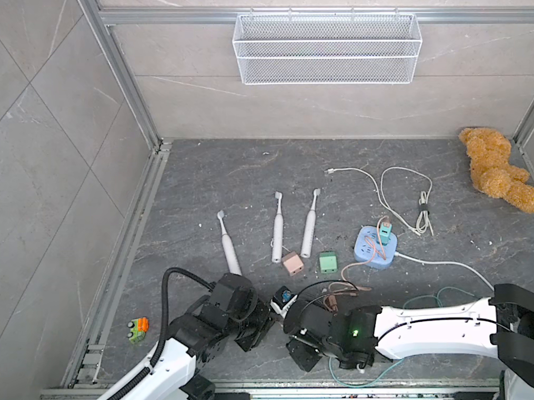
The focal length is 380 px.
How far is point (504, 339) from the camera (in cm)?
44.2
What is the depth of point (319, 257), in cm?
95.0
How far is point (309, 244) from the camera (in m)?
0.977
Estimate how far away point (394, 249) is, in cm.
95.8
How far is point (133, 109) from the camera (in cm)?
113.1
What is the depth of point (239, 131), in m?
1.248
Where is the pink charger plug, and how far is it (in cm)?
(293, 264), 93.8 cm
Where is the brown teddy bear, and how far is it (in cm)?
(489, 152), 108.4 cm
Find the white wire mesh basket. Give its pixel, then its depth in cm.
(269, 42), 87.4 cm
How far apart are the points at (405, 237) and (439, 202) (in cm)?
15.9
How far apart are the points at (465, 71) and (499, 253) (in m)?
0.504
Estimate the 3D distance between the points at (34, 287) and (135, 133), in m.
0.556
